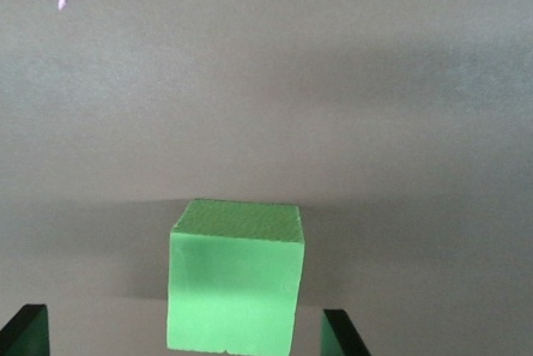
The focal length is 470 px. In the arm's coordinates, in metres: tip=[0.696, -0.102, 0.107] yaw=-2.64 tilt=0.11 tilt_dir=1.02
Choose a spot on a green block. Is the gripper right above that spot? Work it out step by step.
Green block: pixel (236, 251)
Where the gripper would land: (203, 275)
Offset right in the image ≈ 0.016 m
Offset up in the image ≈ 0.013 m
Image right, in the arm's axes = (cos(yaw), sin(yaw)) = (cos(-2.64), sin(-2.64)) = (-0.877, -0.481)
Image up, in the arm's axes = (-sin(yaw), cos(yaw)) = (0.481, -0.877)
Move = offset right * image right + offset up * image up = 0.016 * (-0.877, -0.481) + 0.013 * (0.481, -0.877) = (-0.008, -0.019) m
Goal = tip + move = (0.696, -0.102) + (-0.008, -0.019) = (0.688, -0.121) m
Distance to move = sqrt((-0.008)^2 + (-0.019)^2) = 0.021 m
Lined up (within 0.02 m)? 0.021 >= 0.02, so no
